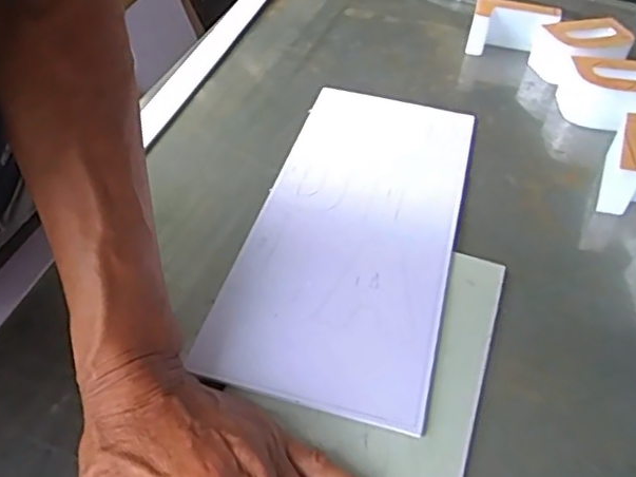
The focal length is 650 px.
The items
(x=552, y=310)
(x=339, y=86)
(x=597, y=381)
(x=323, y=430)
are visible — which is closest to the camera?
(x=323, y=430)

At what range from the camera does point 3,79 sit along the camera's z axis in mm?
310

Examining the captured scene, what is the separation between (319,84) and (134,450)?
0.416m

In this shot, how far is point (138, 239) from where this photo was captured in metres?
0.331

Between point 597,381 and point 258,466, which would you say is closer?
point 258,466

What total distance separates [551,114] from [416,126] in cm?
14.3

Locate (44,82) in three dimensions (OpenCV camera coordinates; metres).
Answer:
(-0.131, -0.075, 0.307)

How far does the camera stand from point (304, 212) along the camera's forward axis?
0.487 m

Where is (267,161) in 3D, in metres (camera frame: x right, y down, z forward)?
(-0.041, -0.062, 0.530)

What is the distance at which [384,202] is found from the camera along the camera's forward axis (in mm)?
501

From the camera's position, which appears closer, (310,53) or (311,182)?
(311,182)

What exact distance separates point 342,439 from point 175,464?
0.105 m

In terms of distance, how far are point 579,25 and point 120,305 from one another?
22.62 inches

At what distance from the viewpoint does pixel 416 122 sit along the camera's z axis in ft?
1.929

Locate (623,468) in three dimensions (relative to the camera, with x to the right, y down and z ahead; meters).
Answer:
(0.167, 0.125, 0.369)

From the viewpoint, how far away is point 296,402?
0.370 meters

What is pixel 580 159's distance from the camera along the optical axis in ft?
1.921

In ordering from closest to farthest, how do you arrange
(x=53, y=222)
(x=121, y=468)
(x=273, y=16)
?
(x=121, y=468) → (x=53, y=222) → (x=273, y=16)

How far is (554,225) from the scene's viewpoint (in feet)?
1.705

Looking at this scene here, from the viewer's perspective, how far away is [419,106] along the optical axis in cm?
60.4

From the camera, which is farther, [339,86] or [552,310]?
[339,86]

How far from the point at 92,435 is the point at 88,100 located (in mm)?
161

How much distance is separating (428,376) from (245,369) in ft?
0.353
